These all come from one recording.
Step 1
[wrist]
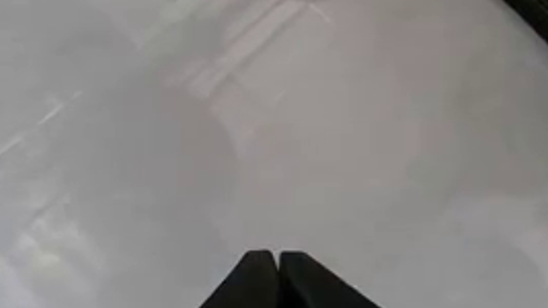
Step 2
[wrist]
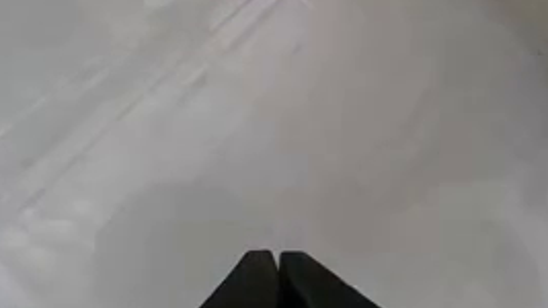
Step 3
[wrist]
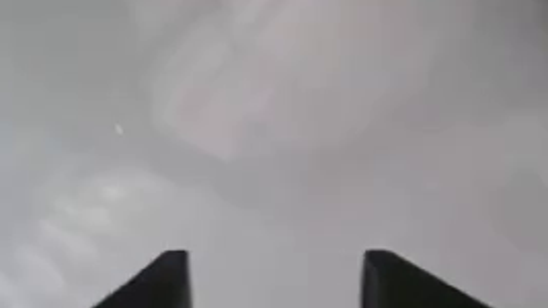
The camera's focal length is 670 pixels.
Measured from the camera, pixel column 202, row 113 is 331mm away.
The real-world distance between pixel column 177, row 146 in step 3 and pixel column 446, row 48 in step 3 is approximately 230mm.
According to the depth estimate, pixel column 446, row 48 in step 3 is 463mm from the camera.
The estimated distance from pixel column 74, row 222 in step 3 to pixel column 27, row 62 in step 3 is 83mm.
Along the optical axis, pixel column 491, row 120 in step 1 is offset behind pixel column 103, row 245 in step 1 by 221mm.
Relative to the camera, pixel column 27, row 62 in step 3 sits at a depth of 298mm.
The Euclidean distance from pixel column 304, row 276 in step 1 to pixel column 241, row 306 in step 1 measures 15mm.
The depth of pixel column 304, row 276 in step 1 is 95mm.
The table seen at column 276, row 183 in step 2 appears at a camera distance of 339mm.
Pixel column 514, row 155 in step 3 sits 433mm from the camera.
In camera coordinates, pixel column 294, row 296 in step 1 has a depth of 87mm.
